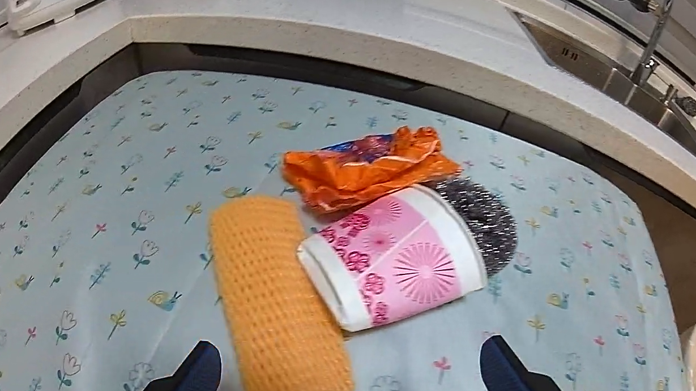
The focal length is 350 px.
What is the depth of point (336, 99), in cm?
34.8
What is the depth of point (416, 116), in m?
0.346
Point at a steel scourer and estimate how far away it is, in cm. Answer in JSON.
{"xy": [489, 215], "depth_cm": 20.9}
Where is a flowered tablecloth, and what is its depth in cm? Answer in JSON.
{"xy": [64, 237], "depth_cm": 20.5}
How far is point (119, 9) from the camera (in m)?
0.357
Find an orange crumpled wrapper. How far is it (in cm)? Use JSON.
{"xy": [364, 170], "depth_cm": 21.3}
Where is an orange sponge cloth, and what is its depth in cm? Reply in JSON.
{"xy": [279, 305], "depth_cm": 17.7}
